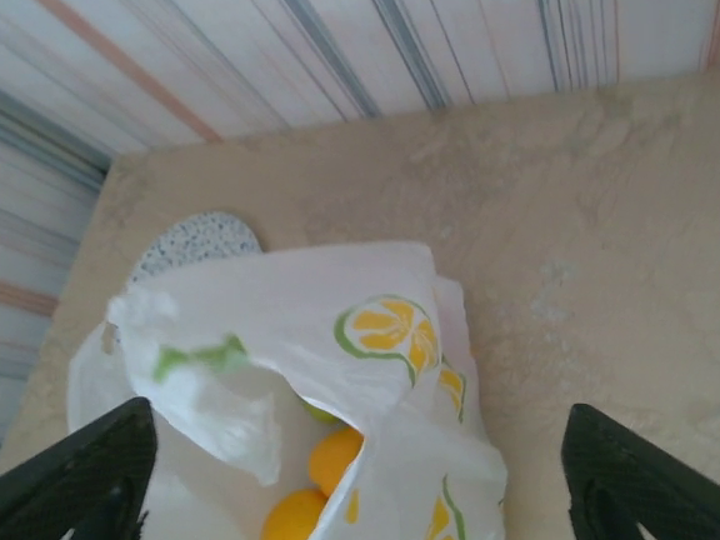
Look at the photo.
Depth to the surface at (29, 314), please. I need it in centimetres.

Approximately 78.9 cm.

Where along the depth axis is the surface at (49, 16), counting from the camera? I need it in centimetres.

Close to 53.5 cm.

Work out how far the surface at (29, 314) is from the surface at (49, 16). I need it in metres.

Somewhere around 0.475 m.

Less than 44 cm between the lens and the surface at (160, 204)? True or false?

false

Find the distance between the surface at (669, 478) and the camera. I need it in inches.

Somewhere near 2.9 in.

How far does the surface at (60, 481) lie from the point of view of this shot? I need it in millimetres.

About 68 mm.

